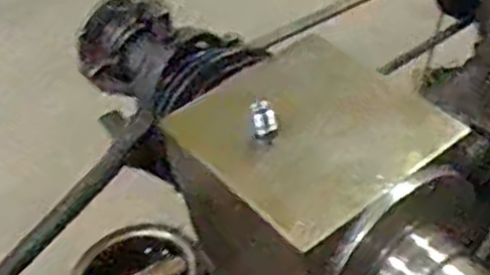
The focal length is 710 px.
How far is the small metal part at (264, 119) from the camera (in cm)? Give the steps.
Edge pixels: (261, 98), (268, 144)
Actual size ≈ 3.2 cm
Size in pixels = √((268 - 261)² + (144 - 98)²) = 47 px
Depth = focal length × actual size / size in pixels = 710 × 3.2 / 47 = 48.3 cm
